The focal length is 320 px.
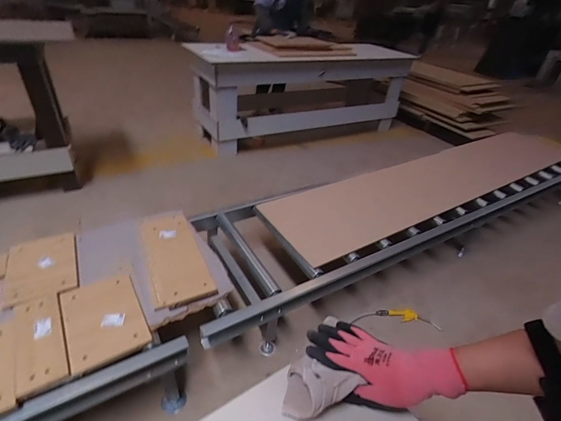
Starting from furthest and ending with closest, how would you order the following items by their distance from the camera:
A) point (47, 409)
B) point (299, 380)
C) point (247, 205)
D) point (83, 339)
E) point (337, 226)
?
point (337, 226) → point (247, 205) → point (83, 339) → point (47, 409) → point (299, 380)

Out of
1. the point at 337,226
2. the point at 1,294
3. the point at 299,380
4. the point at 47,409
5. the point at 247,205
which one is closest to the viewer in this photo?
the point at 299,380

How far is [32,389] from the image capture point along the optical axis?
2.618ft

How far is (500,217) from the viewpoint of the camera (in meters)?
2.056

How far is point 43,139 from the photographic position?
205.2 centimetres

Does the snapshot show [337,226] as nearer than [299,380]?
No

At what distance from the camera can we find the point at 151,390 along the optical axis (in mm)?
1108

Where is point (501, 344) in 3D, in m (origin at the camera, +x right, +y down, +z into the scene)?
(0.255, 0.155, 0.373)

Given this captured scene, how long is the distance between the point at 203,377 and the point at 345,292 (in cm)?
75.2

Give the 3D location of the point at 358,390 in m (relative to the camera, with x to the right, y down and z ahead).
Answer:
(0.099, 0.228, 0.411)

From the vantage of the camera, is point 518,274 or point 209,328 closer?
point 209,328

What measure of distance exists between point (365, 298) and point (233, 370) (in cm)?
73.7

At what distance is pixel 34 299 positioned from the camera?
1010mm

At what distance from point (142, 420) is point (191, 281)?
47.9 centimetres

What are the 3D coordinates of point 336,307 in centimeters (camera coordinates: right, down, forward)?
(27.0, 46.5, 154.5)

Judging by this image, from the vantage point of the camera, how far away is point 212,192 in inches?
91.20

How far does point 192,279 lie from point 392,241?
2.887 ft

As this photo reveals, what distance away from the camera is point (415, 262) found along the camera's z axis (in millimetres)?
1781

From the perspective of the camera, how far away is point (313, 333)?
485 millimetres

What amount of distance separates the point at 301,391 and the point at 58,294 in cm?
95.2

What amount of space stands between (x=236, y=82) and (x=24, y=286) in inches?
80.05

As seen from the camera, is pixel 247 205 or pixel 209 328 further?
pixel 247 205

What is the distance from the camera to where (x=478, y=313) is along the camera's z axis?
1661 mm
